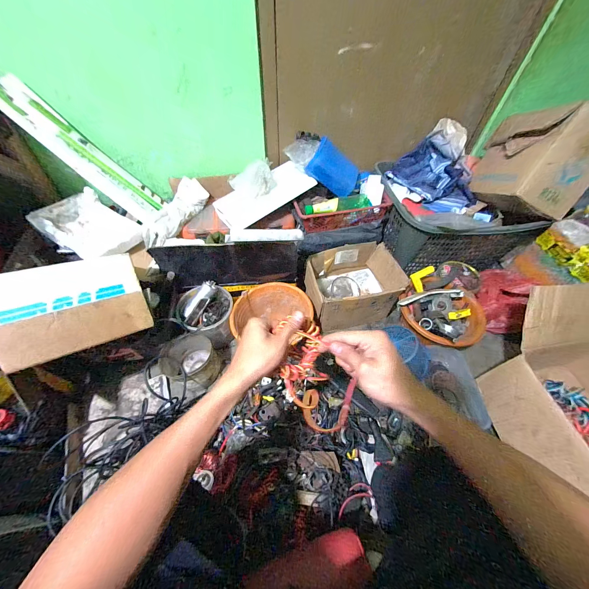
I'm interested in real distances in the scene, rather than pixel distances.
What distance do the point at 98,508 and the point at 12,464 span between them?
59.0cm

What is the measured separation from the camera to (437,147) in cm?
93.6

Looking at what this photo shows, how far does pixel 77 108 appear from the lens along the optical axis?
27.37 inches

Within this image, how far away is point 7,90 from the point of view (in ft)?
1.949

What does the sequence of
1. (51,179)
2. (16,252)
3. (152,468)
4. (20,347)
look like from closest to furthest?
(152,468) < (20,347) < (16,252) < (51,179)

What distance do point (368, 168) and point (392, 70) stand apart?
0.293 metres

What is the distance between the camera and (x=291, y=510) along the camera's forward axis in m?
0.584

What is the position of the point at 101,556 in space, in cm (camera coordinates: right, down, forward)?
(-16.5, 22.5, 21.5)

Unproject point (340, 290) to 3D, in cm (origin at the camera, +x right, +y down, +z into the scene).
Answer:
(17.5, -1.7, 96.5)

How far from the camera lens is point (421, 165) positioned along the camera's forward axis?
0.983 m

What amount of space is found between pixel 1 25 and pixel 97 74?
176 millimetres

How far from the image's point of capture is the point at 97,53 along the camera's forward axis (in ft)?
2.084

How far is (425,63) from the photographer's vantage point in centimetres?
79.4

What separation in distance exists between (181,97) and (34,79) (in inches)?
13.48

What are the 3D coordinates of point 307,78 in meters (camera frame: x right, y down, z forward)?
(0.039, -0.651, 0.755)

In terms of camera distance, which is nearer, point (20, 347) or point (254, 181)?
point (20, 347)

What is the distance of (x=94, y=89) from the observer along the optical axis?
67.6 centimetres

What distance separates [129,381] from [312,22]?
1164 mm

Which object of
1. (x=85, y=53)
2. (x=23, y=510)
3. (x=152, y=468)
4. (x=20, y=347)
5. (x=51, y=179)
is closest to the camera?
(x=152, y=468)

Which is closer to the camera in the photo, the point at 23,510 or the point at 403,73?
the point at 23,510

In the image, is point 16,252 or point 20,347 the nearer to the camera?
point 20,347

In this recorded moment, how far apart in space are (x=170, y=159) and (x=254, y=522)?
3.442ft

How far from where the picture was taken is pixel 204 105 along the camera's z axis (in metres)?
0.754
